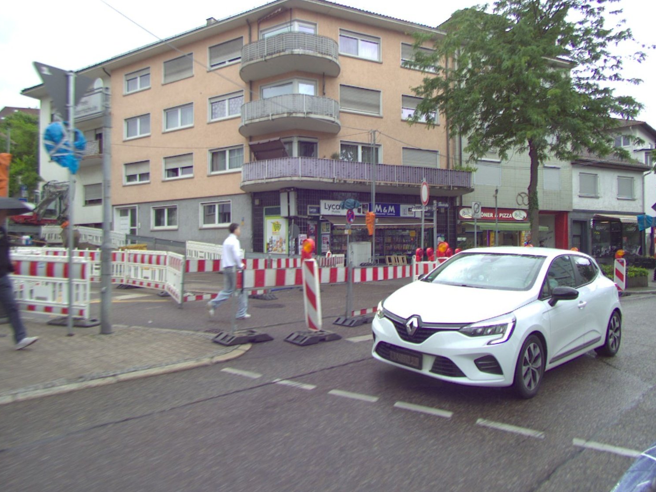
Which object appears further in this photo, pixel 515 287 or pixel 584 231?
pixel 584 231

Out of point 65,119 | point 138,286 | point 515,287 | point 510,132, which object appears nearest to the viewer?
point 515,287

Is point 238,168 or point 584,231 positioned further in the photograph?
point 584,231

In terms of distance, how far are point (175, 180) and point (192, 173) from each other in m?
1.41

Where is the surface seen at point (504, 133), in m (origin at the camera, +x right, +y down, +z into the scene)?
(6.47, -4.00, 16.33)

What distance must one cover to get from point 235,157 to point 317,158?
5.52 m

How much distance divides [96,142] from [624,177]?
3566 centimetres

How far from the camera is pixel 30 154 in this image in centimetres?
3634

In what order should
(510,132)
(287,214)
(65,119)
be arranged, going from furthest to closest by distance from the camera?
(287,214)
(510,132)
(65,119)

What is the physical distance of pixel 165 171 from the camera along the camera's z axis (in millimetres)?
25056

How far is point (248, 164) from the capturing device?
20.4m

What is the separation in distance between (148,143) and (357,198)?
47.5 feet

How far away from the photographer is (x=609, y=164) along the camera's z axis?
30.4 metres

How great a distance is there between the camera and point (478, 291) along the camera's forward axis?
4.68 metres

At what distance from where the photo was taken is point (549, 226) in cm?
3020

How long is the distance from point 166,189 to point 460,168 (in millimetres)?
16394

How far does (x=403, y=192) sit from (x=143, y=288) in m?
15.1

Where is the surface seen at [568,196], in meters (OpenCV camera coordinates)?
(15.19, -3.01, 28.40)

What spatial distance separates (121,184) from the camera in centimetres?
2663

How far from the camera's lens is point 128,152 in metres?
26.3

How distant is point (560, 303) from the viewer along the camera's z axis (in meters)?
4.84

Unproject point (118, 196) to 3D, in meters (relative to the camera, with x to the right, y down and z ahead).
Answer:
(-13.26, -2.98, 26.77)

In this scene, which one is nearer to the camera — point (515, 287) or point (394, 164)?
point (515, 287)
